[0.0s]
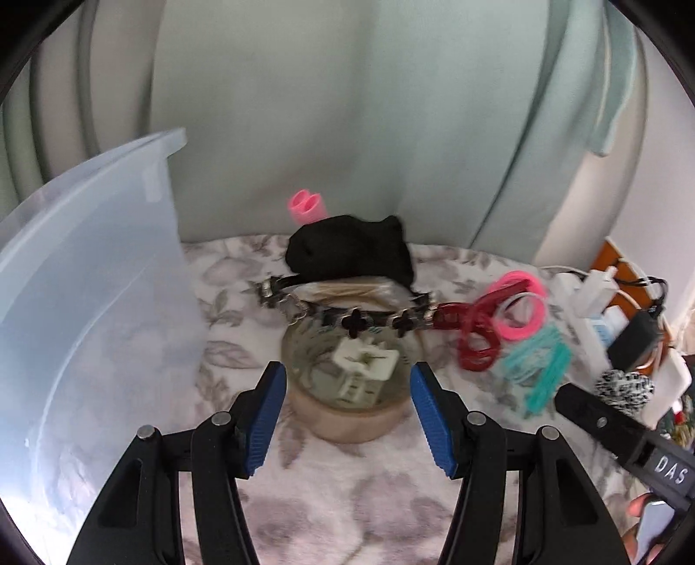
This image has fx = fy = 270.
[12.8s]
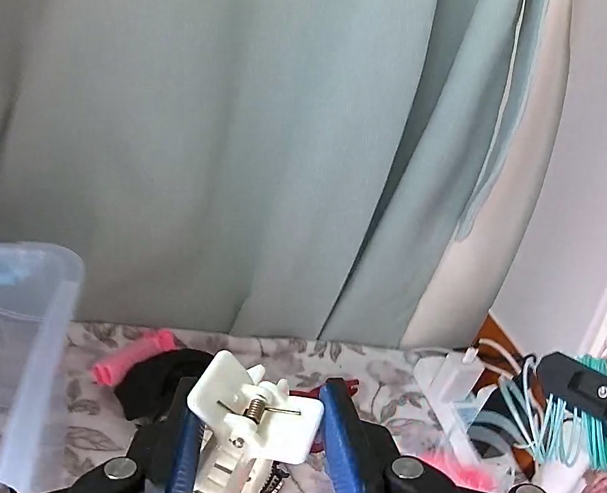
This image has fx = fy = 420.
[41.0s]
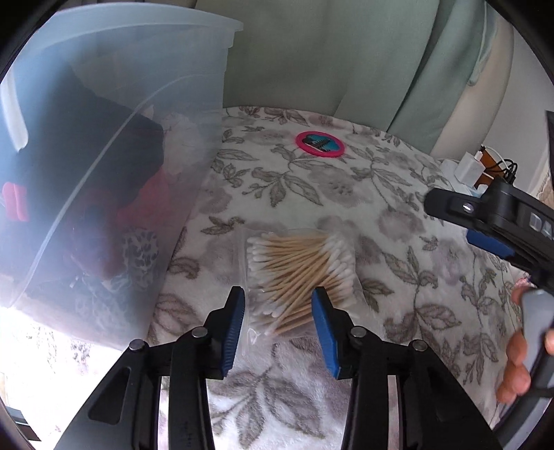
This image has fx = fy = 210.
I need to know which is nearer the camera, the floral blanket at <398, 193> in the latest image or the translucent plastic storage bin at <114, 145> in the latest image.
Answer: The translucent plastic storage bin
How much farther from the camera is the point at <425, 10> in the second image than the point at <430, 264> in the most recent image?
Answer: 14.7cm
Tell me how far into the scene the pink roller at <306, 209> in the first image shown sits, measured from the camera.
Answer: 19.6cm
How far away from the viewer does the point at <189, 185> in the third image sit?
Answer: 17.4cm
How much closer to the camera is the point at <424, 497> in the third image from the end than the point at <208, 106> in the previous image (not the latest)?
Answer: 22.1cm
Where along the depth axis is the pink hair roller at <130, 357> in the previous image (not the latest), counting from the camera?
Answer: 35.0cm
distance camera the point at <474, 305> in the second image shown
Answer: 55.0cm
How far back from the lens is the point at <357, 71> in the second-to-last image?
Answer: 33.3cm
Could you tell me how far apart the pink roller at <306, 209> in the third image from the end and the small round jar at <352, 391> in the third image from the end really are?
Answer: 13.7cm
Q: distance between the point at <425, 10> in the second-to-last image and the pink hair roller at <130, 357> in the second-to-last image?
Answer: 41.0cm
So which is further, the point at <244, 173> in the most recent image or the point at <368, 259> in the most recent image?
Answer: The point at <244, 173> in the most recent image
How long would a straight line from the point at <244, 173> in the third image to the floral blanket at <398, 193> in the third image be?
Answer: 19.0cm
